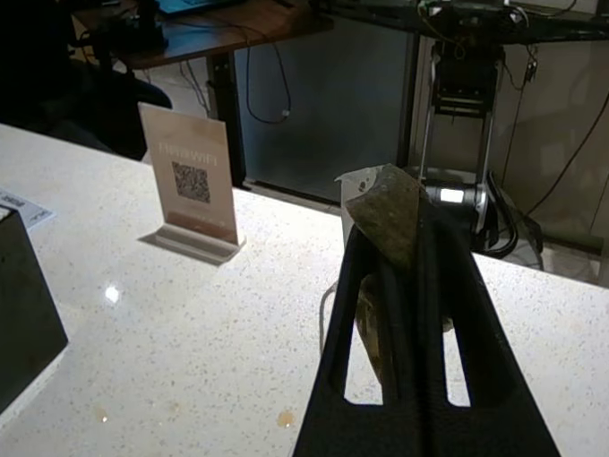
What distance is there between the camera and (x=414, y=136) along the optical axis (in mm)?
1848

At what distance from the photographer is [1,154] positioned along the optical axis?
86.1 cm

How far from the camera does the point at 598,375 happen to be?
486mm

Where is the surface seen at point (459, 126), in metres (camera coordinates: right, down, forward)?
(0.409, -0.264, 1.488)

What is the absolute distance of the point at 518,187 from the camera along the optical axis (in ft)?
5.962

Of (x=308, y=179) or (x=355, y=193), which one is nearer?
(x=355, y=193)

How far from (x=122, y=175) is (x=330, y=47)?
1108 mm

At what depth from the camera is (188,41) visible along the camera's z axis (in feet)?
4.451

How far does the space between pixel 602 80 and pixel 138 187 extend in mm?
1328

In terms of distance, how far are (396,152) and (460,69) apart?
55.8 centimetres

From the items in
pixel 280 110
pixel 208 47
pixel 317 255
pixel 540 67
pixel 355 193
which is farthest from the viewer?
pixel 280 110

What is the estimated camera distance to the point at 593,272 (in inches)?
68.20

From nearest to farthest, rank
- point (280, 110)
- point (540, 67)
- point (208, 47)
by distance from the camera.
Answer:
point (208, 47) → point (540, 67) → point (280, 110)

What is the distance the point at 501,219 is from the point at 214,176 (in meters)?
1.299

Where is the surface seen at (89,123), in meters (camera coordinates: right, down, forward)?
(-0.495, -0.243, 1.403)

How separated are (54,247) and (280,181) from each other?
1.487m

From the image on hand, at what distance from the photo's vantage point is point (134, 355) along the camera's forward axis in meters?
0.541

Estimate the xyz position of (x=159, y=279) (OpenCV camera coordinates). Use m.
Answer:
(-0.148, 0.053, 0.619)

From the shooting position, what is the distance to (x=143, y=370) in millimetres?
527

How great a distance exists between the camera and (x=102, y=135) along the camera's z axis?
1426 millimetres

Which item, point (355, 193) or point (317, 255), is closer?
point (355, 193)

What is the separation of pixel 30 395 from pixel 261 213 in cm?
30.7

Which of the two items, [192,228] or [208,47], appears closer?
[192,228]
